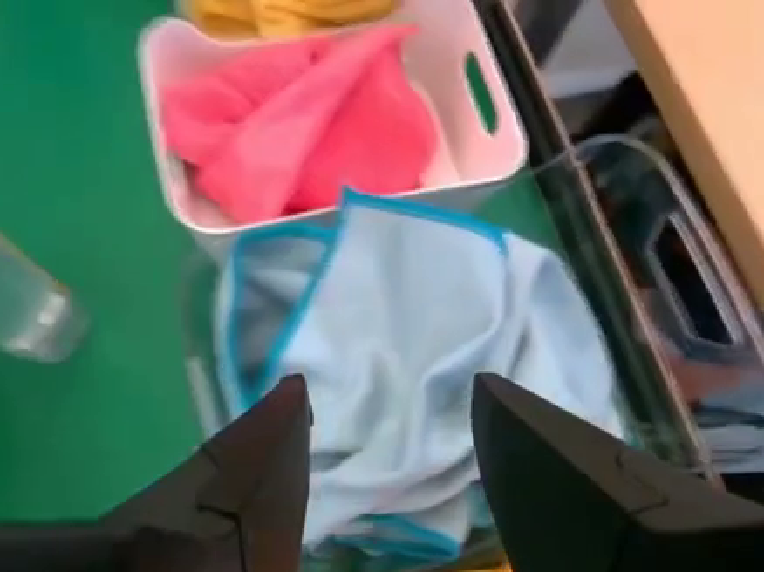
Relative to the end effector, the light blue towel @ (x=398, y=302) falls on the right.
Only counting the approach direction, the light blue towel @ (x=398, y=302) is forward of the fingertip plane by 144 millimeters.
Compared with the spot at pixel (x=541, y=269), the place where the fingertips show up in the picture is lower.
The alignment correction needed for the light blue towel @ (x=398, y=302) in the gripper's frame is 19 millimeters to the right and 30 millimeters down.
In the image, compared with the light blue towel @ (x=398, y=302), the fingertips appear lower.
